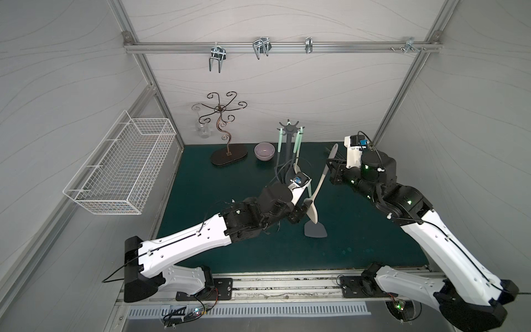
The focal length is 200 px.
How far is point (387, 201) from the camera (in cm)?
45.3
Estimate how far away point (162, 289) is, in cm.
47.5
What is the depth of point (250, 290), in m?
0.758
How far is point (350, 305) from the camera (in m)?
0.721
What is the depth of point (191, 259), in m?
0.444
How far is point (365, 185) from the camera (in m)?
0.503
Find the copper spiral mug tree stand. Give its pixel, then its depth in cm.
(227, 157), 114.8 cm
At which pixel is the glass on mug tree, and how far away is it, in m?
(202, 127), 1.014 m
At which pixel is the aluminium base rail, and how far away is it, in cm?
(263, 287), 76.1 cm
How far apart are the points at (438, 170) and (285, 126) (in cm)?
63.7
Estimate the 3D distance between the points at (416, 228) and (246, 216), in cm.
36.1
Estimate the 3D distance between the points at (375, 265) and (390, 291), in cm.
8.4
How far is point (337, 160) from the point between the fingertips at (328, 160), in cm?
7.0
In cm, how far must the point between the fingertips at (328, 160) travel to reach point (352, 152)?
11.0
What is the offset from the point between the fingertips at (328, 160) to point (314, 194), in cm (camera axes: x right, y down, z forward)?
-3.3, 12.1, 5.6
